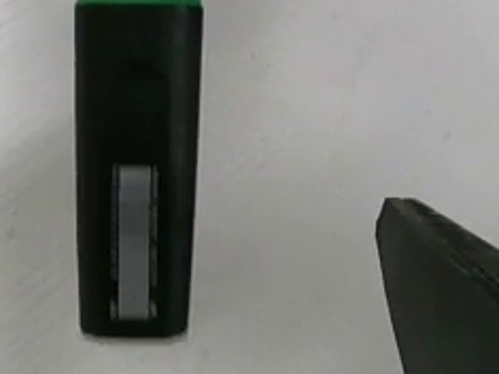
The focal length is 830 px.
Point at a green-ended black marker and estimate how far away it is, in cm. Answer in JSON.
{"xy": [136, 22], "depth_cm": 16.6}
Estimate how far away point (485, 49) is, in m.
0.408
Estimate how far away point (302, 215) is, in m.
0.334
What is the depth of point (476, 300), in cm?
9.8
